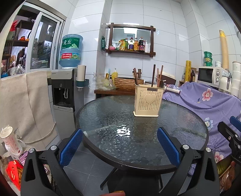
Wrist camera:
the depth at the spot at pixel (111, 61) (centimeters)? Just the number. 138.1
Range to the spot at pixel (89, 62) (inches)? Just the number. 40.1
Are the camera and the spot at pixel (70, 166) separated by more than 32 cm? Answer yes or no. yes
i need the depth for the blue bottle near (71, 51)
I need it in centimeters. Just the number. 77.8
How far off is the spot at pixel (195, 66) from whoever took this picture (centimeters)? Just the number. 106.3
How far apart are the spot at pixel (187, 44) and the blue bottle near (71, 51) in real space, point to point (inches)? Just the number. 75.1
